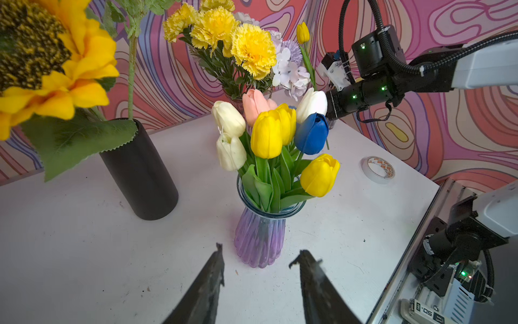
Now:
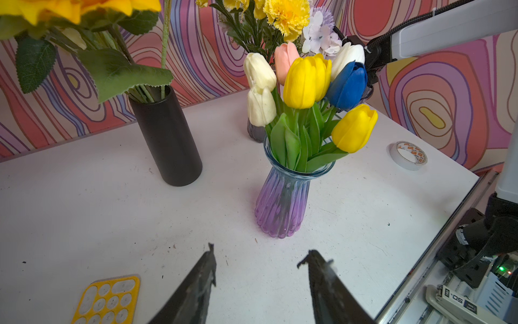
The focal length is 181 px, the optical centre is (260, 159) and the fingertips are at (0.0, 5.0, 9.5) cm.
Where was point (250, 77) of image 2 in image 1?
[218, 125]
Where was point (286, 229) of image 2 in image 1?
[266, 257]
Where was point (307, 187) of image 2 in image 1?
[283, 220]
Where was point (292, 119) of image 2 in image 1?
[263, 163]
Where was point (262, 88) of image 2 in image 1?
[230, 137]
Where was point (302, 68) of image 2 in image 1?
[266, 125]
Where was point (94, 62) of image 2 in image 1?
[40, 133]
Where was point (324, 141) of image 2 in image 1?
[296, 177]
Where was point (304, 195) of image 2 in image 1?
[281, 227]
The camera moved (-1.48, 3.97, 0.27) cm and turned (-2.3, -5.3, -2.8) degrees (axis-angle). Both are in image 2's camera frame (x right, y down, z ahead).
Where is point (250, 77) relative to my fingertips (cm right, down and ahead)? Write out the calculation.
Match in image 1: (218, 125)
Lens distortion: small, but non-square pixels can throw off triangulation
Depth ≈ 20.3 cm
Right of the camera ≈ -1.1 cm
Down from the camera ≈ -8.5 cm
From the fingertips = (right, down, depth) - fingertips = (-1.1, -8.5, 20.3) - (0.0, 5.0, 9.5) = (-1.1, -13.5, 10.8) cm
Between the fingers? no
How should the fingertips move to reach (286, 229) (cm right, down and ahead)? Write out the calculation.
Match in image 1: (266, 257)
Lens distortion: small, but non-square pixels can throw off triangulation
Depth ≈ 34.3 cm
Right of the camera ≈ 5.0 cm
Down from the camera ≈ 12.4 cm
From the fingertips = (right, down, depth) - fingertips = (5.0, 12.4, 34.3) - (0.0, 5.0, 9.5) = (5.0, 7.4, 24.8) cm
Between the fingers? no
